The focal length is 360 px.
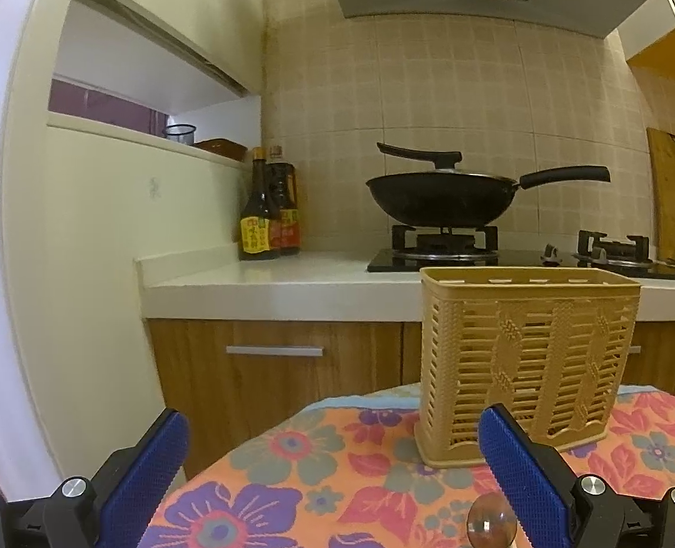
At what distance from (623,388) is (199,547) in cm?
45.8

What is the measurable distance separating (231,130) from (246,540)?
109.2 centimetres

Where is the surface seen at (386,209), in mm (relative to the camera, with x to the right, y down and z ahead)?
(97, -130, 719)

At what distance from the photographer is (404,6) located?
869 millimetres

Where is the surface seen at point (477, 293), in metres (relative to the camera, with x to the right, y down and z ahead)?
(0.090, 0.012, 0.220)

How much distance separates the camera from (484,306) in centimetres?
22.1

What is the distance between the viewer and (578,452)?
23.1 centimetres

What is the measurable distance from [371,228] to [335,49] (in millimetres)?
584

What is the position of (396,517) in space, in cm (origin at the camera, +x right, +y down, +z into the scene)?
(3.9, 15.8, 19.6)

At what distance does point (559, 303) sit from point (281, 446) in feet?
0.811

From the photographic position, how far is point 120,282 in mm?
470

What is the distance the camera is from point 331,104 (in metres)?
1.000

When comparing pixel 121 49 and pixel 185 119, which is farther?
pixel 185 119

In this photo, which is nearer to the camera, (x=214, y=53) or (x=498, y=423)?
(x=498, y=423)

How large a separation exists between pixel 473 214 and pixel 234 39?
0.771 metres

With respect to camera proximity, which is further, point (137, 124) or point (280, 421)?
point (137, 124)

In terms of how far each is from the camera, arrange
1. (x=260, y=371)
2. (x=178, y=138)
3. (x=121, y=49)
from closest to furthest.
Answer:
(x=260, y=371) → (x=121, y=49) → (x=178, y=138)

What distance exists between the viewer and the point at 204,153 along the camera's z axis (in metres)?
0.713

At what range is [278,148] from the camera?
0.925 m

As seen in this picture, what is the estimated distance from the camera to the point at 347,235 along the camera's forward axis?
1.046 metres

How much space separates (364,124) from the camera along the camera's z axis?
0.993m

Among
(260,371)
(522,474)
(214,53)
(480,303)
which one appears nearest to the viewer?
(522,474)

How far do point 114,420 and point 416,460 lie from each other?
1.408 ft
